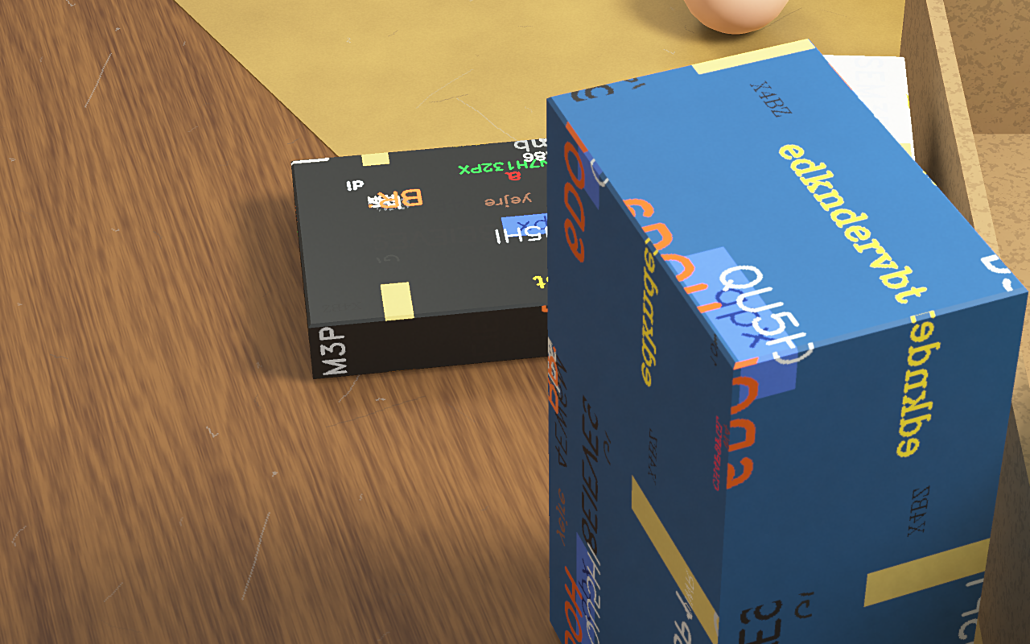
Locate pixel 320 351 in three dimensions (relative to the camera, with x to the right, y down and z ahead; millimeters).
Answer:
(-56, 9, 699)

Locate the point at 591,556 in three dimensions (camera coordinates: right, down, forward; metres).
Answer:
(0.018, 0.056, 0.578)

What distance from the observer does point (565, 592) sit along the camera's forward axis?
60.8 cm

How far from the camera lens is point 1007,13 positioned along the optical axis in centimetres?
76.3

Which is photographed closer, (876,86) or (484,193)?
(876,86)

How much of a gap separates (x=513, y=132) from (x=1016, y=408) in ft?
0.873

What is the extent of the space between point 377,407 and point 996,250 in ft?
0.605

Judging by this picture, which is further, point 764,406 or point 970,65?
point 970,65

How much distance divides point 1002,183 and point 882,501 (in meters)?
0.300

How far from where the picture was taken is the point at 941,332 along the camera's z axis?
47.0 cm

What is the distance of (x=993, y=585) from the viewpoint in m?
0.607

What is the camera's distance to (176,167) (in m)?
0.791

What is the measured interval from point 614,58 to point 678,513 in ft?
1.162

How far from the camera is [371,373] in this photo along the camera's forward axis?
71.0 centimetres

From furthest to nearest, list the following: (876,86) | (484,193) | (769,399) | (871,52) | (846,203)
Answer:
(871,52)
(484,193)
(876,86)
(846,203)
(769,399)

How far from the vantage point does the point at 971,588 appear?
0.523 meters

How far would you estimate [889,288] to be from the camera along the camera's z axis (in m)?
0.472
